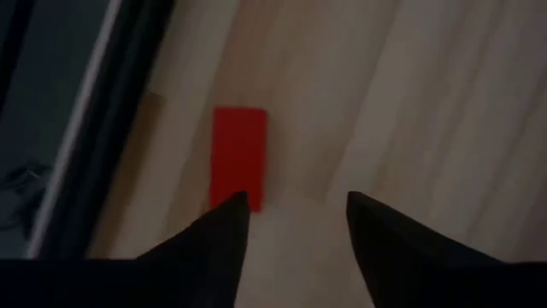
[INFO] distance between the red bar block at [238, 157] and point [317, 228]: 6.6 cm
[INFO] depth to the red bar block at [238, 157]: 15.7 cm
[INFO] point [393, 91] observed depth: 16.4 cm
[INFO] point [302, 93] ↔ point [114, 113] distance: 11.3 cm
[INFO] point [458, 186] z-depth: 16.4 cm
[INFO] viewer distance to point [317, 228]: 17.1 cm
